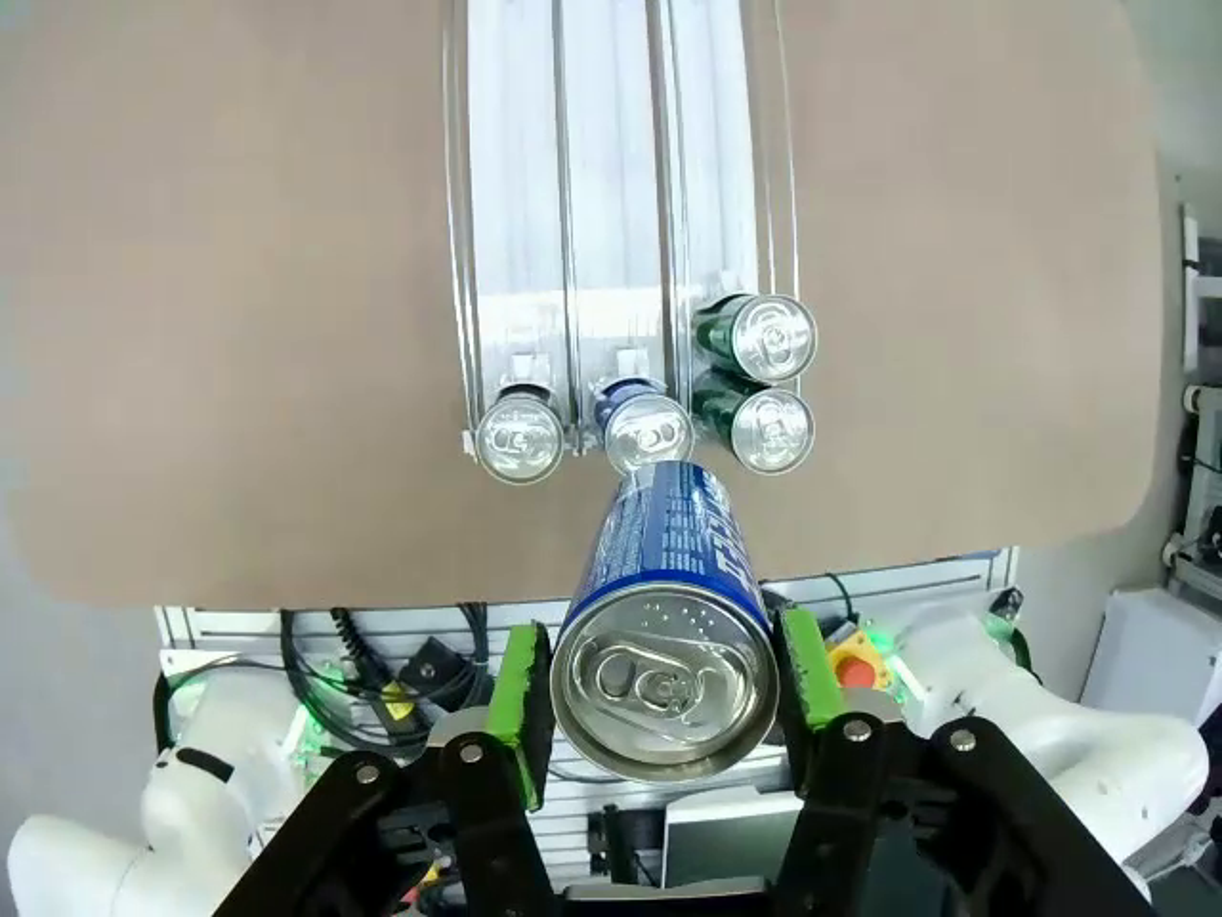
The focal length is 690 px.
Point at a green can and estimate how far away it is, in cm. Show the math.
Position in the image: (766, 425)
Edge pixels: (725, 444), (780, 388)
Size in pixels = sqrt((780 - 725)^2 + (444 - 388)^2) = 78 px
Real size ≈ 4.6 cm
Depth = focal length * real size / size in pixels = 690 * 4.6 / 78 = 40.7 cm
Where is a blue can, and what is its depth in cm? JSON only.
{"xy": [663, 667], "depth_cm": 13.4}
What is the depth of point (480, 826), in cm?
8.9
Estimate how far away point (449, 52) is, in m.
0.45
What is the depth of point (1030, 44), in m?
0.48
